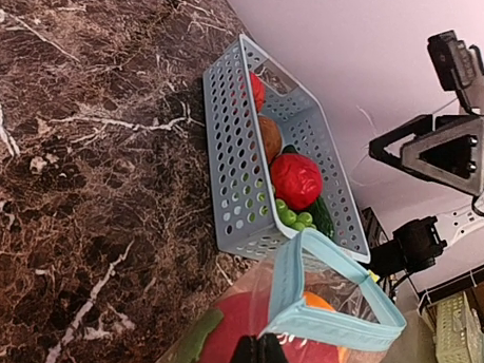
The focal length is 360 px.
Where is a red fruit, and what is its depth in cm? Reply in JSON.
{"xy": [295, 173], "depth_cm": 44.3}
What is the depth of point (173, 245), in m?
0.314
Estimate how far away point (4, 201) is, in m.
0.207
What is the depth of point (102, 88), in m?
0.338
